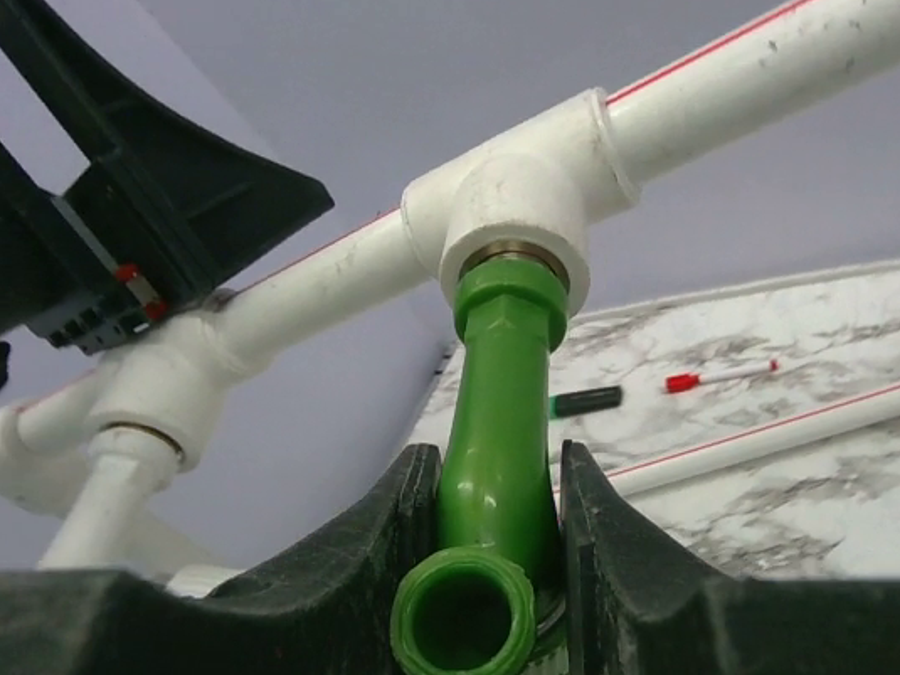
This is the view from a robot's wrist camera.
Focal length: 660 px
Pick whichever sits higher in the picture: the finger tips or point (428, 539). the finger tips
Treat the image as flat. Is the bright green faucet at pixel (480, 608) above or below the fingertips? below
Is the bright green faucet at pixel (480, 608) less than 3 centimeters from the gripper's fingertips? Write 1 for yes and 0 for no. 0
